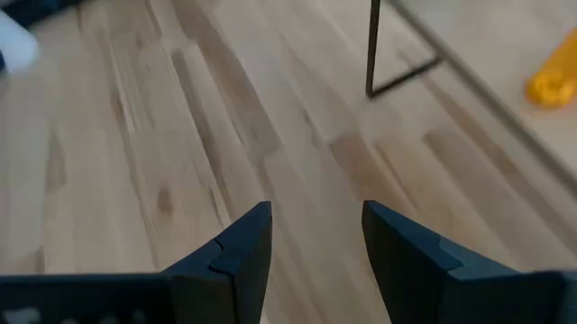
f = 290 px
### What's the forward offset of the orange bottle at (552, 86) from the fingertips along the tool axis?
0.06 meters

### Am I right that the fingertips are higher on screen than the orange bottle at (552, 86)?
no

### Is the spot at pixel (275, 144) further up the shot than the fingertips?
yes

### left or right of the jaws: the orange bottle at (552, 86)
right

